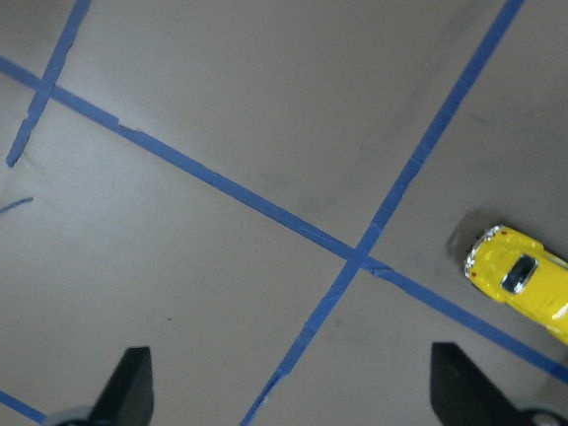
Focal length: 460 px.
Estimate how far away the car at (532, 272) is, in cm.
29.7
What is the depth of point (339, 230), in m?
0.320
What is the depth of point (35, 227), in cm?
33.5
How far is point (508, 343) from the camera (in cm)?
32.8
